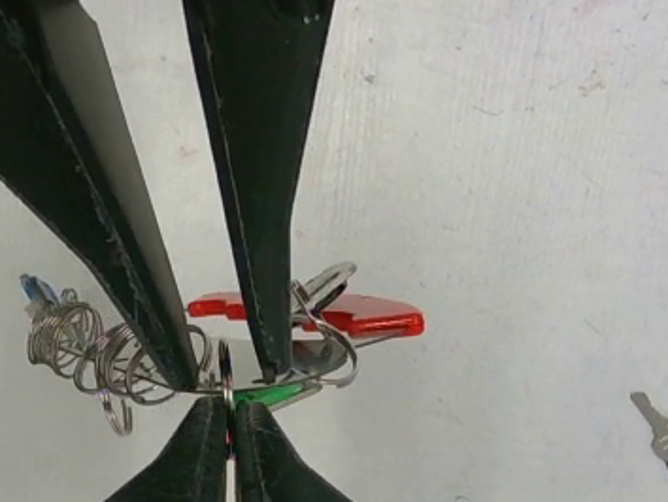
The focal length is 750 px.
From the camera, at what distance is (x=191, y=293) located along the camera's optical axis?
421 mm

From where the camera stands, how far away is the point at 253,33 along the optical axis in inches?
3.68

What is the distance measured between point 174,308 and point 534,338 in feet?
1.19

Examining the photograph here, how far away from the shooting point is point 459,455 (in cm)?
45.8

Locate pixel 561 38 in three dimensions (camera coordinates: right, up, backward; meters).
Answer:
(0.126, 0.118, -0.445)

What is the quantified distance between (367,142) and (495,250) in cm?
9.9

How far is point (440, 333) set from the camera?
0.45 meters

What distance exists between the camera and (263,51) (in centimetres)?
9.6

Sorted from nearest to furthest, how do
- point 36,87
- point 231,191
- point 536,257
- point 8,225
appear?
point 36,87 → point 231,191 → point 8,225 → point 536,257

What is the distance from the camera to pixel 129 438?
422 millimetres

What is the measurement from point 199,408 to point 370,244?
30.9cm

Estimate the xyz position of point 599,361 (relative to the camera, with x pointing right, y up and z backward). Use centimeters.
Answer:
(16.0, -6.8, -46.8)

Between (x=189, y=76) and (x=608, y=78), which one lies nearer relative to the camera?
(x=189, y=76)

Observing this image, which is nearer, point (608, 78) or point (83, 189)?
point (83, 189)

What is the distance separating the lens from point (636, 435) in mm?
476

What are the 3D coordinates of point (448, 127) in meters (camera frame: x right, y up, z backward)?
(0.063, 0.069, -0.439)

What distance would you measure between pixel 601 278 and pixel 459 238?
91mm

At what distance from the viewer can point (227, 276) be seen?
1.389ft

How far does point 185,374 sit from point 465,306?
0.33m

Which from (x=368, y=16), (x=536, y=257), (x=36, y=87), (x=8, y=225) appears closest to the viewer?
(x=36, y=87)

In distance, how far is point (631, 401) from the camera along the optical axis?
474mm

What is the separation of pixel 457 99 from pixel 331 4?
0.35 metres

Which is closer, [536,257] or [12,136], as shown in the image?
[12,136]
